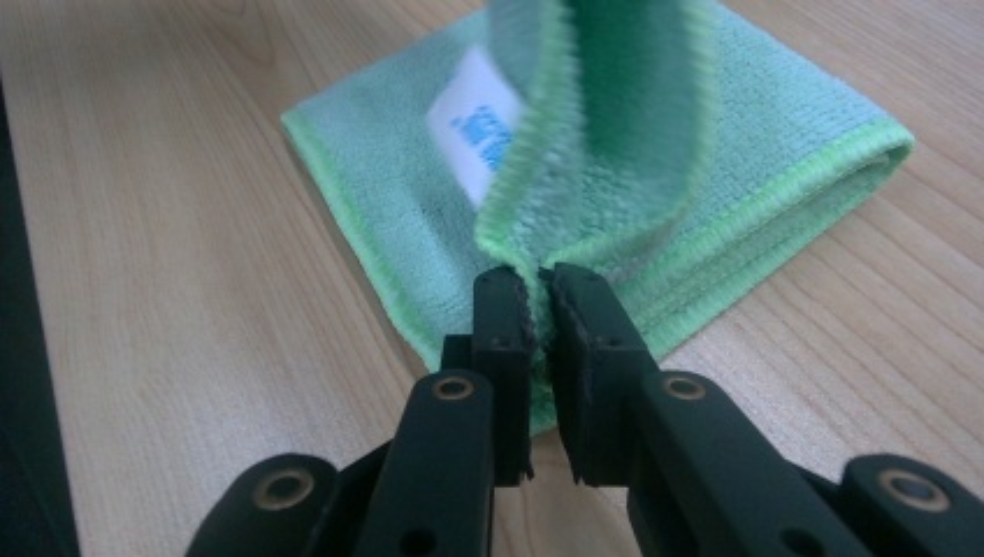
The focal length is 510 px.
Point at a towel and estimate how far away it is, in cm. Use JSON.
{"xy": [695, 154], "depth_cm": 9.5}
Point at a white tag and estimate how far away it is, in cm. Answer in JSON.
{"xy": [476, 110], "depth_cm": 10.5}
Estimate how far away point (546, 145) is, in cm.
9.5
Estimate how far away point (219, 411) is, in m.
0.130
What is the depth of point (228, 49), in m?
0.201
